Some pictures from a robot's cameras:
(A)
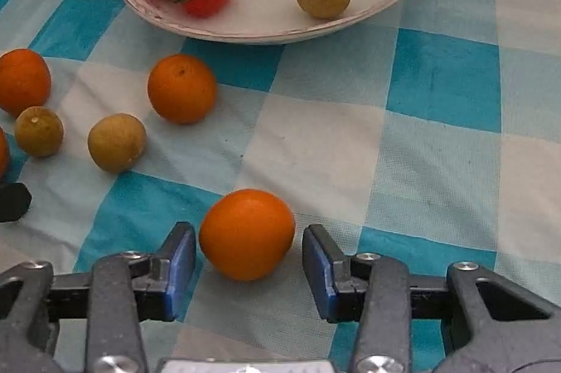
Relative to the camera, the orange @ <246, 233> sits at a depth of 13.0 cm.
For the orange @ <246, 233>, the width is 2.7 cm.
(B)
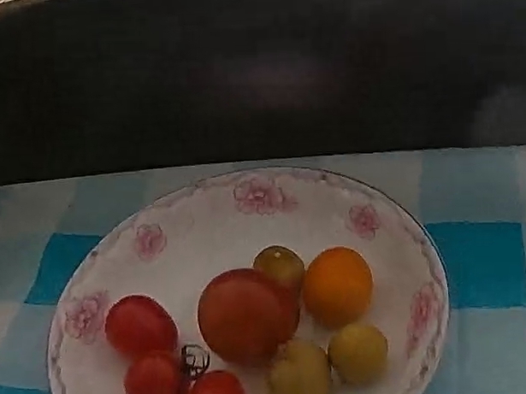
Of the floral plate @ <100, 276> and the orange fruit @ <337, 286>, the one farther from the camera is the floral plate.
